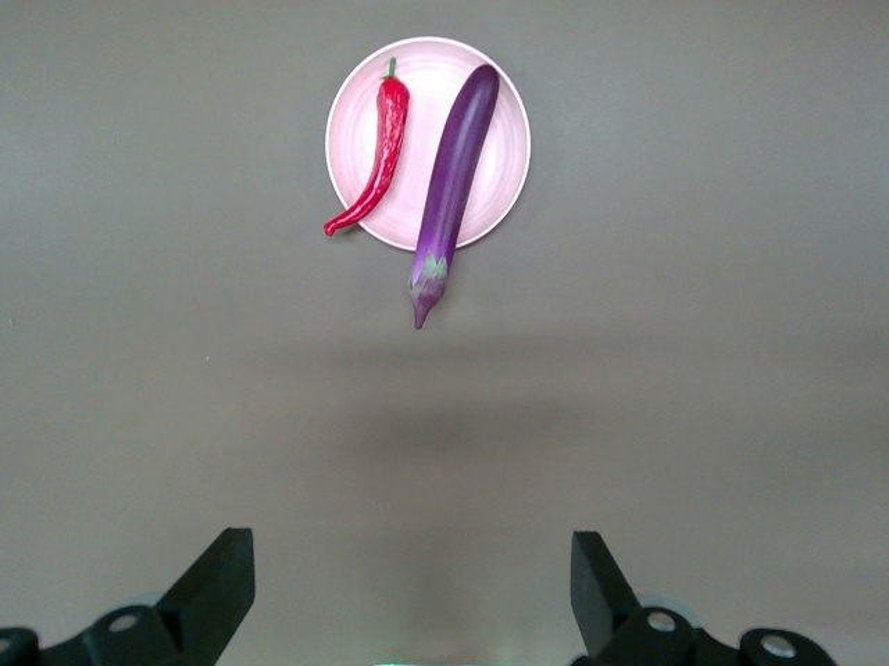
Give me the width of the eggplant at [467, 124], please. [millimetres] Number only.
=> 38
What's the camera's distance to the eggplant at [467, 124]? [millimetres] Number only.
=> 492
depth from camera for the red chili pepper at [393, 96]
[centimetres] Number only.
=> 51
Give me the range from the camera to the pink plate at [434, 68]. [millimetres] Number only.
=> 515
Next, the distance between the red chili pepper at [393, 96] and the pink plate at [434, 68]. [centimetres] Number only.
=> 5
